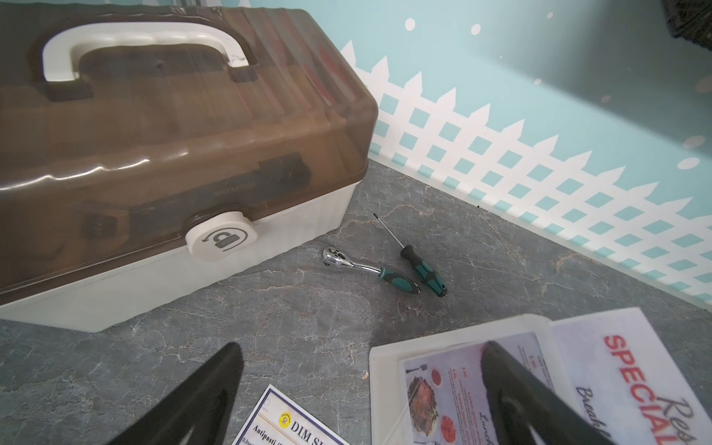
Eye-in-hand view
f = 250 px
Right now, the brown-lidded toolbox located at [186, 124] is 167mm from the gripper tips.
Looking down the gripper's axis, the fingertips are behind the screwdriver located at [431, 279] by 229mm.
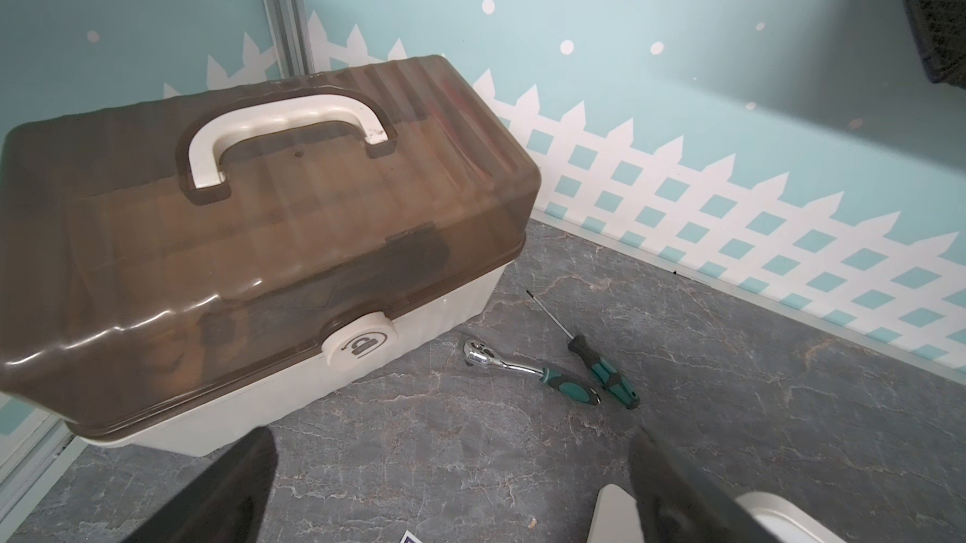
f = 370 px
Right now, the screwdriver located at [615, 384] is 354mm from the gripper tips.
